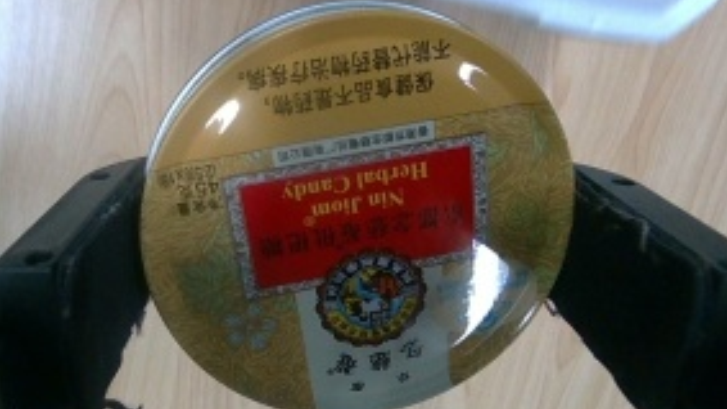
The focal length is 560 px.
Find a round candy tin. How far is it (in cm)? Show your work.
Pixel: (358, 207)
Endpoints: (142, 209), (571, 209)
Apparent size = 571 - 142 = 429 px
Physical size ≈ 6.5 cm
Depth = focal length × physical size / apparent size = 560 × 6.5 / 429 = 8.5 cm
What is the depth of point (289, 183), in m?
0.079
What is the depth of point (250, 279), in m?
0.083
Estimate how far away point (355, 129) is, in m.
0.078
